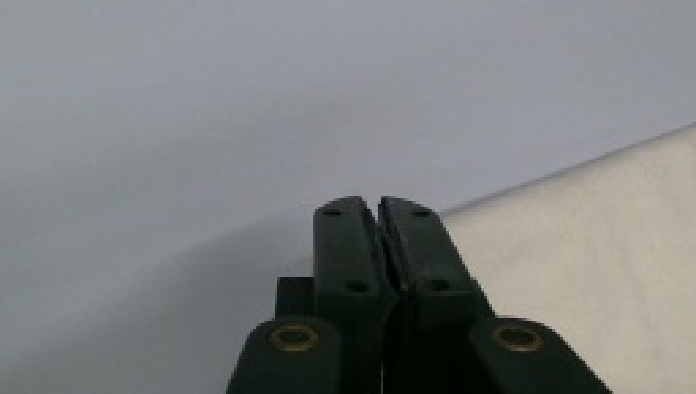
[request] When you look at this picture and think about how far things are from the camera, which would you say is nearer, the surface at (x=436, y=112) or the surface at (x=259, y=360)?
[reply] surface at (x=259, y=360)
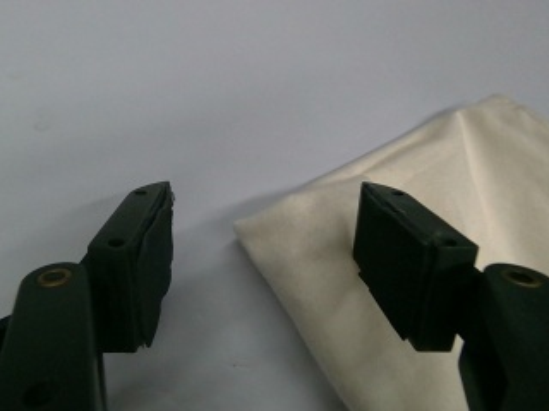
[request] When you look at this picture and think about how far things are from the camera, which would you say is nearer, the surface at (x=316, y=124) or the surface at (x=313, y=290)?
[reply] surface at (x=313, y=290)
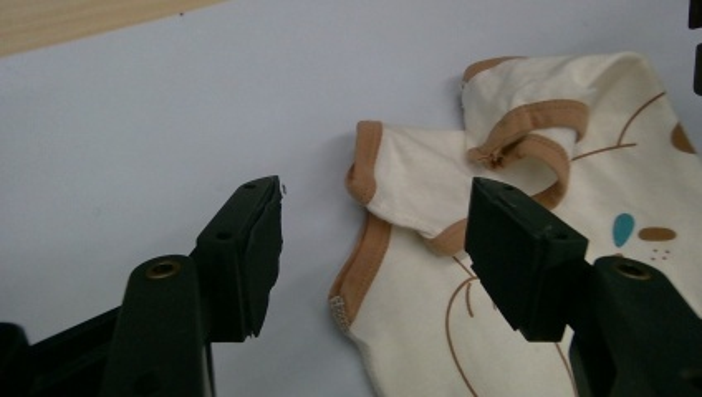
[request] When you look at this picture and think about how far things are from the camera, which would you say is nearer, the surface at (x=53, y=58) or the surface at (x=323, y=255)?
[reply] surface at (x=323, y=255)
